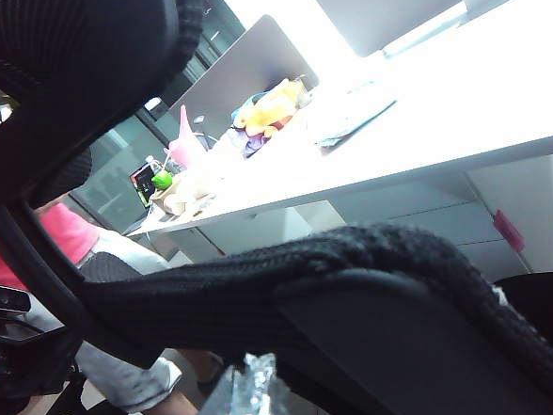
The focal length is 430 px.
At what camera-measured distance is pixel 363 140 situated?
865 mm

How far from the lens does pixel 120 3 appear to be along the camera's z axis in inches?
5.97

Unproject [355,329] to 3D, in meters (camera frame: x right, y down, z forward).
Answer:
(0.019, 0.029, 0.101)

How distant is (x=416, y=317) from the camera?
9.4cm

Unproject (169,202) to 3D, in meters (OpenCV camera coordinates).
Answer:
(-0.423, -0.019, 1.701)

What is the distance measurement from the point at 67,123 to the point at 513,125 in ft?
1.721

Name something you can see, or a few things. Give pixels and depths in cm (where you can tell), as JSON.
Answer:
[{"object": "table", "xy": [466, 104], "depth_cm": 66.4}, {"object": "seated person", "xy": [118, 254]}]

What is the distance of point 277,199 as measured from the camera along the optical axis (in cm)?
95.0

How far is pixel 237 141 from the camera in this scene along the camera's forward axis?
1656 mm

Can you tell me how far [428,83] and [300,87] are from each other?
0.792 m

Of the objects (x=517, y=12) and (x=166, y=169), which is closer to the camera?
(x=517, y=12)

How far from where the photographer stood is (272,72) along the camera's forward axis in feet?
5.568

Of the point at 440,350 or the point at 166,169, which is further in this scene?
the point at 166,169

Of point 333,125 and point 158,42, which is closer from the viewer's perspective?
point 158,42

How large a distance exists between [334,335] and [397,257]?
2.6 centimetres

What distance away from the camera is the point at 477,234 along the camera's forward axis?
101.1cm

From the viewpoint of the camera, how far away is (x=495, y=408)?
0.340 feet

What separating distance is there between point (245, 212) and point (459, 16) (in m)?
0.735
